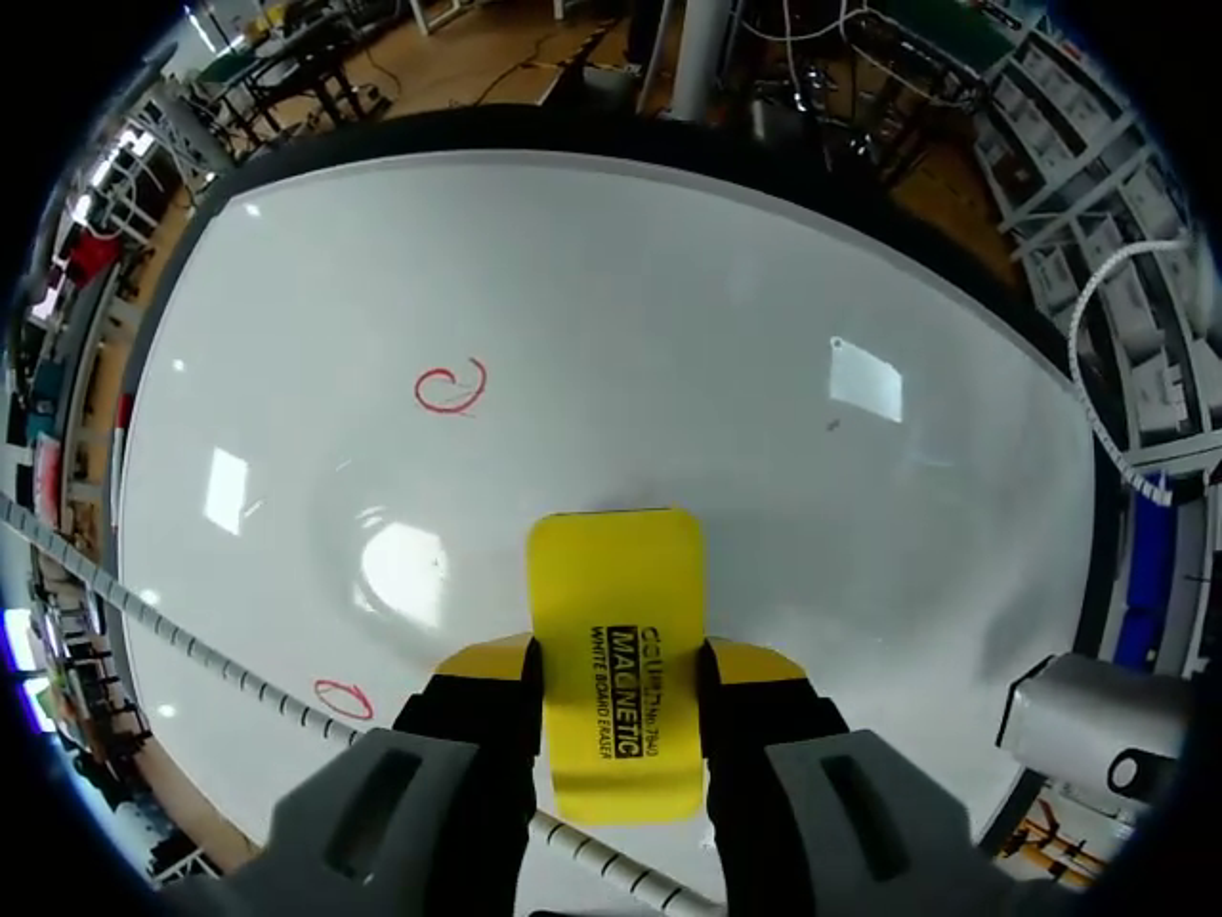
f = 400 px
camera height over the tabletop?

156 mm

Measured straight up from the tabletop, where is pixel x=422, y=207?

0 mm

